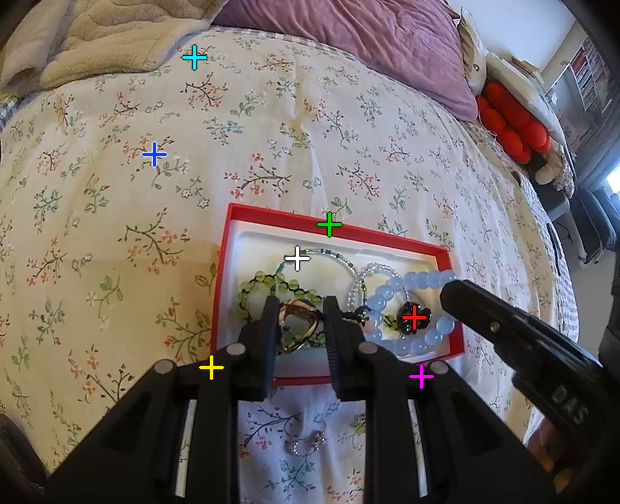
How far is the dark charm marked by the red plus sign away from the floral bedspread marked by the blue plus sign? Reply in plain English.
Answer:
The straight-line distance between the dark charm marked by the red plus sign and the floral bedspread marked by the blue plus sign is 25.3cm.
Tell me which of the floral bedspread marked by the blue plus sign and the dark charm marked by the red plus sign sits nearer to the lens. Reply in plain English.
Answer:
Of the floral bedspread marked by the blue plus sign and the dark charm marked by the red plus sign, the camera is closer to the dark charm.
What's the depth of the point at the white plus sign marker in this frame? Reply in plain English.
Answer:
The z-distance from the camera to the point at the white plus sign marker is 14.5cm.
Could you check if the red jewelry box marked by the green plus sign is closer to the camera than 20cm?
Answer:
yes
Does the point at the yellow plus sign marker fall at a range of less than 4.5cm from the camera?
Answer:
no
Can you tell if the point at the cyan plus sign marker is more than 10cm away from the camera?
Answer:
yes
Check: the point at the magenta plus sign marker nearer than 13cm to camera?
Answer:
yes
